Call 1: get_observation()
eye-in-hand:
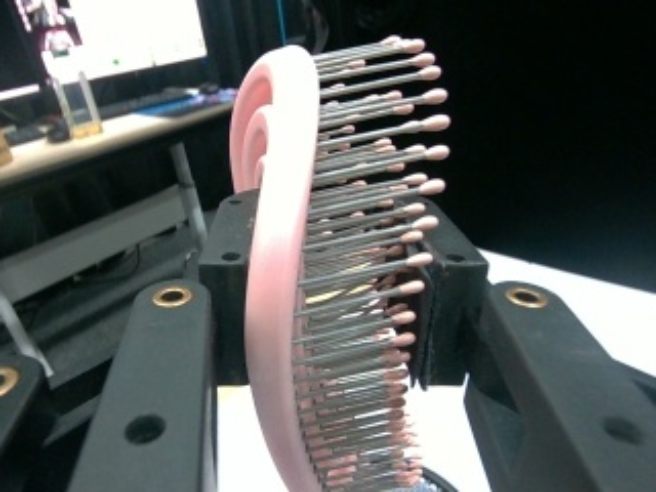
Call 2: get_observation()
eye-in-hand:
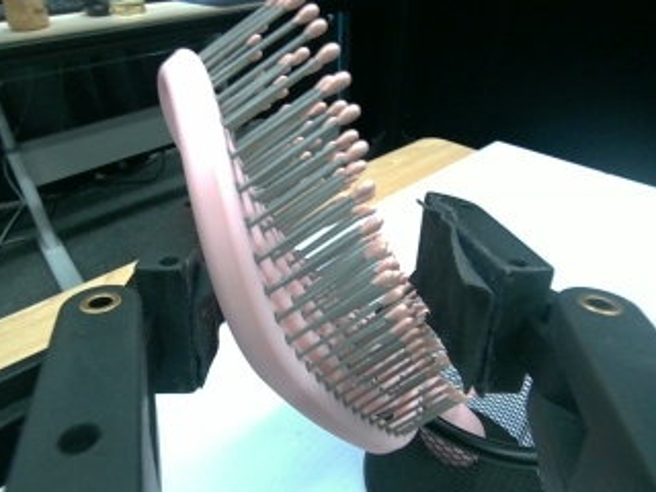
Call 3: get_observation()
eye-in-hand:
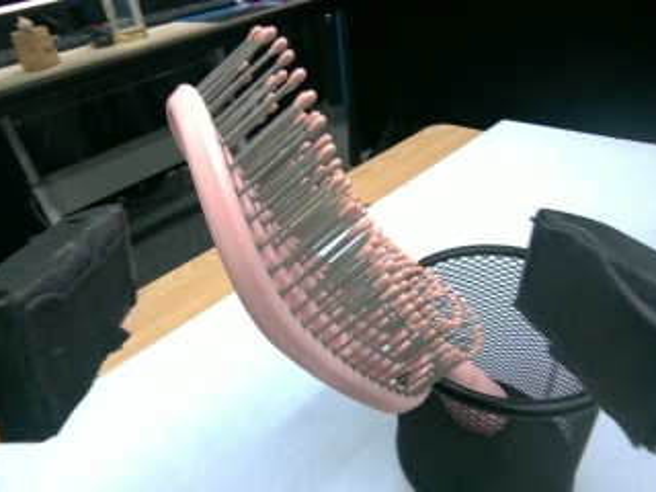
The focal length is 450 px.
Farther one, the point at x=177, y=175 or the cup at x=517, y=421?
point at x=177, y=175

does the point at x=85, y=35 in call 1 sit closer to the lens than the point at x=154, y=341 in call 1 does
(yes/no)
no

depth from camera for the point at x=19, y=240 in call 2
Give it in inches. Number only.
62.7

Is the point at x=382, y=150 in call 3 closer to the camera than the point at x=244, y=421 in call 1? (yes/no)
no

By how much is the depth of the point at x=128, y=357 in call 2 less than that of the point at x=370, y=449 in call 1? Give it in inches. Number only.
1.6

